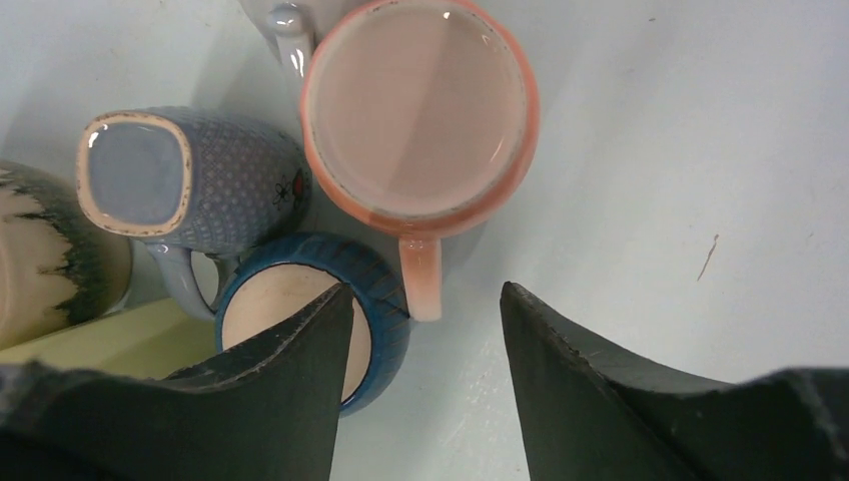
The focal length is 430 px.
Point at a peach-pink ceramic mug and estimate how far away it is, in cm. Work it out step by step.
Position in the image: (419, 97)
Endpoints: (306, 79), (507, 198)
Apparent span = √((507 - 306)² + (198 - 79)²) = 234 px
True span ≈ 7.7 cm
Distance from the camera = focal length · true span / apparent span = 430 · 7.7 / 234 = 14.1 cm
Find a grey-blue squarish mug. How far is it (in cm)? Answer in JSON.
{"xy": [195, 177], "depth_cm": 14.6}
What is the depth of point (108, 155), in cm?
14.7
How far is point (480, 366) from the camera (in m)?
0.233
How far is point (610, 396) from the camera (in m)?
0.062
